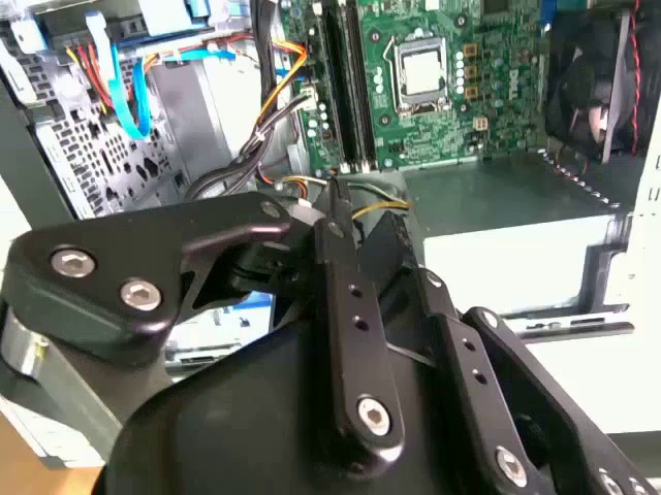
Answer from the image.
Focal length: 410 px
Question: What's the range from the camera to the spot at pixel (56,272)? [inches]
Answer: 2.6 inches

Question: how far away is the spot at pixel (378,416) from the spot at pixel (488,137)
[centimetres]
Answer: 28.3 centimetres

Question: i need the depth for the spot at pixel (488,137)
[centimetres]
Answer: 30.3 centimetres

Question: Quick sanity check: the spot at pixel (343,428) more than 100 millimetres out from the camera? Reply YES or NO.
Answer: NO

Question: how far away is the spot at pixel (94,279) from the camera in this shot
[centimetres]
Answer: 6.9 centimetres

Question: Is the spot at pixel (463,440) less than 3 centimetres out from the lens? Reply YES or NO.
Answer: NO

